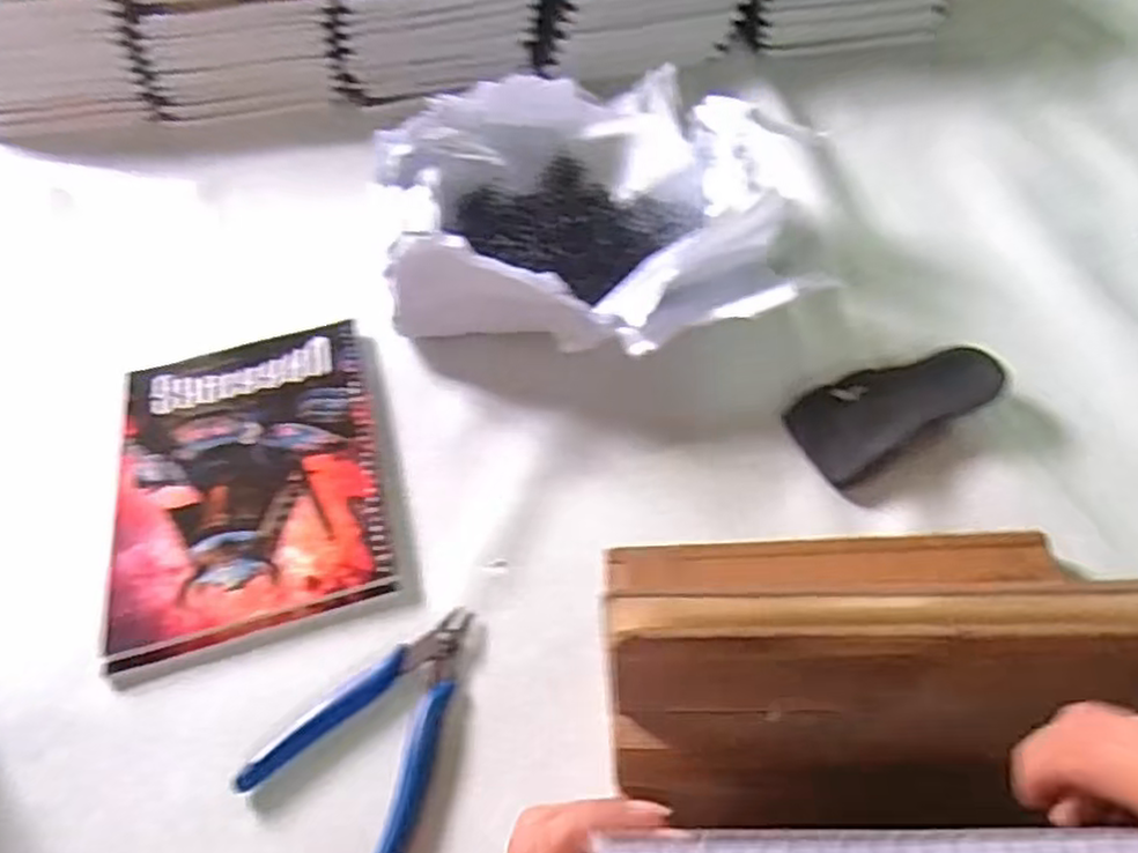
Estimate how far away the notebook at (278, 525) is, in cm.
46.8
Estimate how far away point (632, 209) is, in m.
0.500
